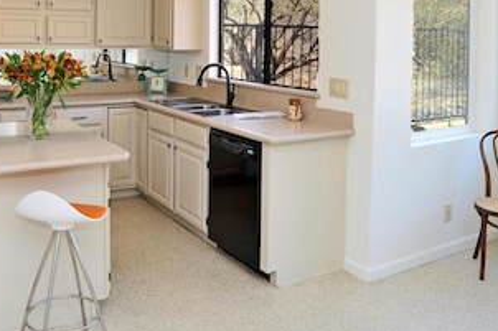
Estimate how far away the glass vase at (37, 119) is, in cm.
304.7
